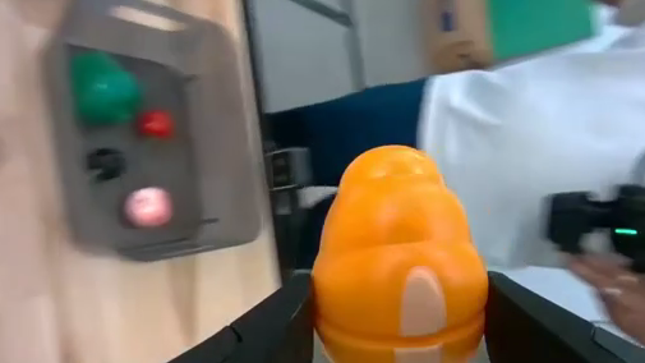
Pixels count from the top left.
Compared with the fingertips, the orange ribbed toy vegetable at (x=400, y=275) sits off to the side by three millimetres to the left.
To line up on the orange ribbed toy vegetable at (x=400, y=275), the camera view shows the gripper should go up.
